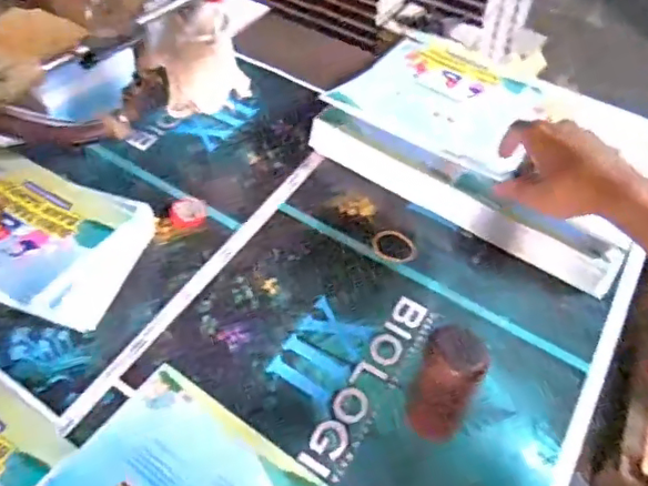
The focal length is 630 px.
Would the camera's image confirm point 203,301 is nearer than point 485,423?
No

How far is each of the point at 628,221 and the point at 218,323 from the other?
0.323m

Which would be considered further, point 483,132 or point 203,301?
point 483,132

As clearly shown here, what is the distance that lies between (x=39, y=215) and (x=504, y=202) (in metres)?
0.402

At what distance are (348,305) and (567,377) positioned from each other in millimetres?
185

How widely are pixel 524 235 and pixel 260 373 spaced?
0.868 feet

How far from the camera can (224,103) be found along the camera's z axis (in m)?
0.635

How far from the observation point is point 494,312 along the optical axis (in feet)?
1.827

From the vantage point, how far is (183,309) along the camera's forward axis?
21.09 inches

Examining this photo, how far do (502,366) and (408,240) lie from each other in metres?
0.141

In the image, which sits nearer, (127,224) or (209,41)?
(127,224)

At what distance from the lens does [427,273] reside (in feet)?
1.895

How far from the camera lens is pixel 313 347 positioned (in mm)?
527

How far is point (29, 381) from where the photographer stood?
0.489 m

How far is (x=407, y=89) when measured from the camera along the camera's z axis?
665 mm

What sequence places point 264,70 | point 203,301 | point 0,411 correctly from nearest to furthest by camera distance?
point 0,411
point 203,301
point 264,70

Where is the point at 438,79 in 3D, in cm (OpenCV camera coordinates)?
(12.8, -18.5, 68.7)

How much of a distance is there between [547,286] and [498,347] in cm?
8.6

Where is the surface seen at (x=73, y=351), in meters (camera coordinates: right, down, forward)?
(-0.200, 0.084, 0.509)

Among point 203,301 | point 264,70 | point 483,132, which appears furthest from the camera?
point 264,70

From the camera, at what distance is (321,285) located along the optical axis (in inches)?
22.16

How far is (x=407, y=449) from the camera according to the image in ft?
1.570

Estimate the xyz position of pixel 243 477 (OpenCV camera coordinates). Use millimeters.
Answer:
(-57, 161, 461)
